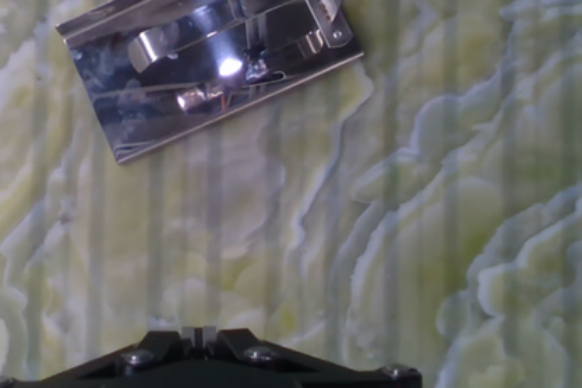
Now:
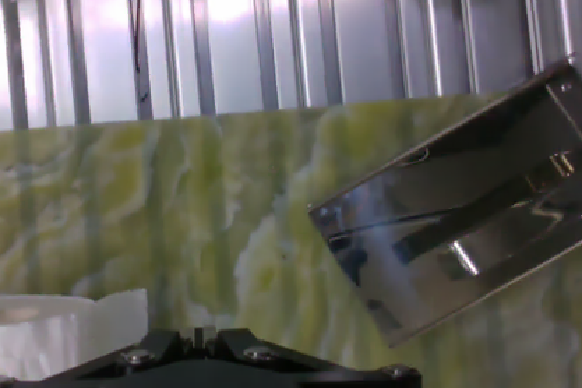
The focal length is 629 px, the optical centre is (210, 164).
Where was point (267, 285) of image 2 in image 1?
[20, 101]
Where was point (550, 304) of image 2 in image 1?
[265, 141]
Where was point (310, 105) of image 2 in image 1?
out of view
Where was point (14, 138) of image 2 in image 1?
out of view
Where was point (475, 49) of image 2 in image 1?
out of view
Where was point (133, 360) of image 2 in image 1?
on the gripper
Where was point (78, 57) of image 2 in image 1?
out of view
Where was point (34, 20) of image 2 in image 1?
out of view
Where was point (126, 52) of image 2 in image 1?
out of view
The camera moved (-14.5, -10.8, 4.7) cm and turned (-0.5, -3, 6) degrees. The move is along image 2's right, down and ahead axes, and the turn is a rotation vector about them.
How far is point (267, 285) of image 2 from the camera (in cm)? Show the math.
Match in image 1: (20, 101)
Lens distortion: small
With the camera's turn undone = (20, 101) rotated by (0.5, 3, -6) degrees = (50, 115)
Shift in x = 50 − 267 = -217 px
Pixels from centre = 50 − 210 = -160 px
Depth = (focal length × move right − pixels from centre × move ahead) ÷ shift = (629 × (-14.5) − (-160) × 4.7) ÷ (-217) = (-9120.5 − (-752)) ÷ (-217) = -8368.5 ÷ (-217) = 38.6 cm
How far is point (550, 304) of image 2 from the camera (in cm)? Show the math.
Match in image 1: (265, 141)
Lens distortion: small
With the camera's turn undone = (265, 141) rotated by (0.5, 3, -6) degrees = (295, 128)
Shift in x = 295 − 550 = -255 px
Pixels from centre = 295 − 210 = 85 px
Depth = (focal length × move right − pixels from centre × move ahead) ÷ shift = (629 × (-14.5) − 85 × 4.7) ÷ (-255) = (-9120.5 − 399.5) ÷ (-255) = -9520 ÷ (-255) = 37.3 cm
